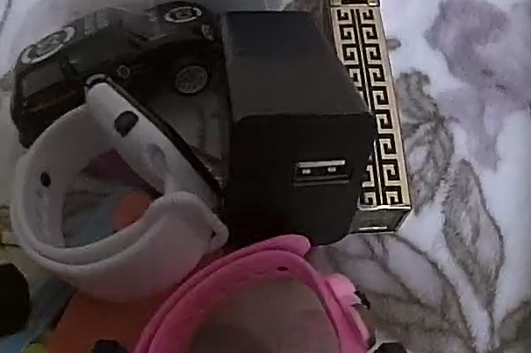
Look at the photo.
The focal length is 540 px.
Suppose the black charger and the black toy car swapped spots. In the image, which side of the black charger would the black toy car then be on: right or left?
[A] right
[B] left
[A]
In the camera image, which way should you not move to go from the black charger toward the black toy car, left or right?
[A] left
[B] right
[B]
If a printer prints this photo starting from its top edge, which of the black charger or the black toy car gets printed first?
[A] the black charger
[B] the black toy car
[B]
